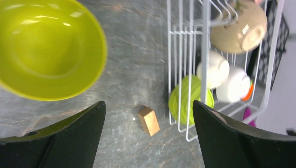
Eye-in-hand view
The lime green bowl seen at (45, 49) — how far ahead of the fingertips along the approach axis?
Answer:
Roughly 7.1 cm
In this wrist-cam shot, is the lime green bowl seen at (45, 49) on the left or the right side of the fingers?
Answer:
Left
